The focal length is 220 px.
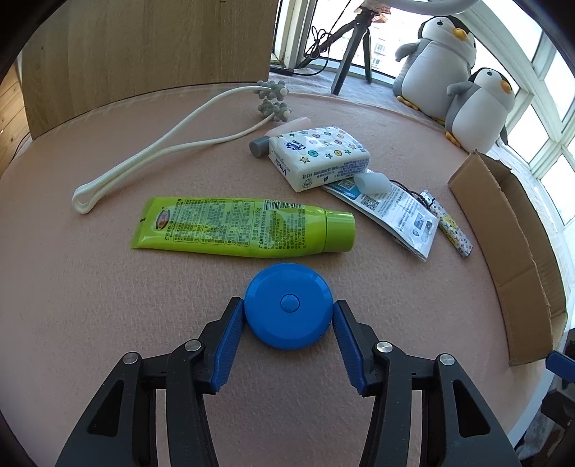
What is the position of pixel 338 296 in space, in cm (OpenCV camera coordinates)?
(3.2, 3.3, 13.9)

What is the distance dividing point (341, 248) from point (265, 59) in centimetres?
32.6

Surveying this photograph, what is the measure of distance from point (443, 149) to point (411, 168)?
154 mm

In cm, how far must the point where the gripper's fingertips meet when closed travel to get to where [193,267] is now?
6.5

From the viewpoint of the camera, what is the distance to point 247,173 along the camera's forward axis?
178 millimetres

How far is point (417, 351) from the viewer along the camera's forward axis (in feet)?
0.41

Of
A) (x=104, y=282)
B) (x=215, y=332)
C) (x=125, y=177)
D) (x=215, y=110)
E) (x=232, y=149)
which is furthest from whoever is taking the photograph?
(x=215, y=110)

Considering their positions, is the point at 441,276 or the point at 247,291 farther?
the point at 441,276

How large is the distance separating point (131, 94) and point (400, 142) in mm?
437

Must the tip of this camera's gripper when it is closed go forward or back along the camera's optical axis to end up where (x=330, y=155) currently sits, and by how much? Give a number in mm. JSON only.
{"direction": "forward", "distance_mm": 29}

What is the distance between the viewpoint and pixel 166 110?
0.722 ft

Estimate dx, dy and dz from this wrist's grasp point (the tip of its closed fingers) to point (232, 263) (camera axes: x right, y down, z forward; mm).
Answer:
(-36, -23, 8)

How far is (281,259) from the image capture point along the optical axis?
0.14 metres

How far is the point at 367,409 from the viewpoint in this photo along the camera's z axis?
0.10 m

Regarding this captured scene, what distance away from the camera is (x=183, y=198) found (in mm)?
147

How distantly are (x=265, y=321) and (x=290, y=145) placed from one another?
0.426 ft

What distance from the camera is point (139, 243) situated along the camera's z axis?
0.425 feet

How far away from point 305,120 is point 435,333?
0.744ft

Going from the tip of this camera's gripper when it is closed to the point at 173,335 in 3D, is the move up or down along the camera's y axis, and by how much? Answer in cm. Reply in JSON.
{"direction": "down", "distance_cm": 1.8}

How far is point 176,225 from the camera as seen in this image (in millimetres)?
136

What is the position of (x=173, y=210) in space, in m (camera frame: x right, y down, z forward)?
(-0.082, -0.025, 0.141)

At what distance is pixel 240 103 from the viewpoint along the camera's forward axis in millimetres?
239

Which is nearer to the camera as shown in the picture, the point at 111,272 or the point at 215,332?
the point at 215,332

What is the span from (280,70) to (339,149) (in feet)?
0.98

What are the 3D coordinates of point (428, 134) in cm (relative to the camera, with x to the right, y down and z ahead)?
(25.1, -19.8, 30.3)

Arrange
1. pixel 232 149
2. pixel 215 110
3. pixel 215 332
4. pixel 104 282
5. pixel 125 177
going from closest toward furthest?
pixel 215 332 < pixel 104 282 < pixel 125 177 < pixel 232 149 < pixel 215 110

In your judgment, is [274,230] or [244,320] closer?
[244,320]
